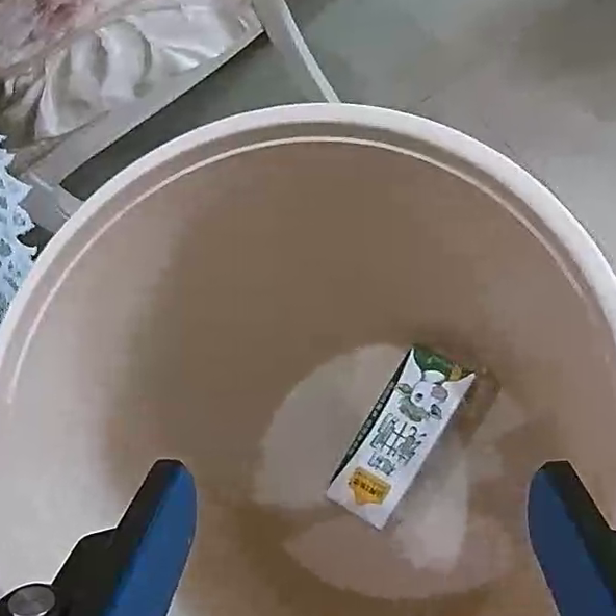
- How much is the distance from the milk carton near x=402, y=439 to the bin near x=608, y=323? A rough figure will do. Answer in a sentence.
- The distance from the milk carton near x=402, y=439 to the bin near x=608, y=323 is 23 centimetres.
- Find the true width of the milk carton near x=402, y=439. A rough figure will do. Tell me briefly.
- Measured across, the milk carton near x=402, y=439 comes to 5 centimetres.
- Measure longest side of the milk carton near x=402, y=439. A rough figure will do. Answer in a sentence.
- At full length, the milk carton near x=402, y=439 measures close to 12 centimetres.
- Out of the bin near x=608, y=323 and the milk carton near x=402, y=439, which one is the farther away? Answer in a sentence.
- Looking at the bin near x=608, y=323 and the milk carton near x=402, y=439, the one further back is the milk carton.
